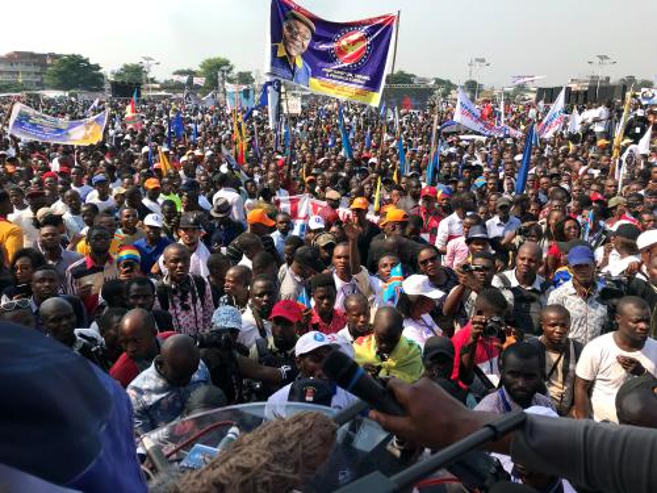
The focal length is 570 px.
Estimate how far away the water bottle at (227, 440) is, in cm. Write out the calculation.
Edge pixels: (238, 427), (219, 451)
Actual size ≈ 8.2 cm
Size in the image = √((238 − 219)² + (451 − 427)²) = 31 px
Distance from the camera = focal length × actual size ÷ size in the image = 570 × 8.2 ÷ 31 = 150.8 cm
